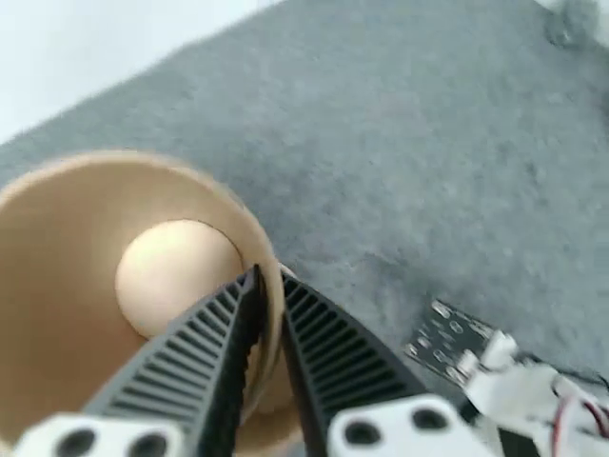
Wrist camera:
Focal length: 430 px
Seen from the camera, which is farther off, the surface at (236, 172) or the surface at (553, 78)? The surface at (553, 78).
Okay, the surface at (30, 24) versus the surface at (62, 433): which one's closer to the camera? The surface at (62, 433).
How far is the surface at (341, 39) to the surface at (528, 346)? About 29.9 cm.
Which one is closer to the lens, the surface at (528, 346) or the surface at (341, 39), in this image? The surface at (528, 346).
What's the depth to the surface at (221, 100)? About 36.6 cm.
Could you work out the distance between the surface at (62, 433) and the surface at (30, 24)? About 37.7 cm.
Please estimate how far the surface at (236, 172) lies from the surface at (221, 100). About 6.7 cm.
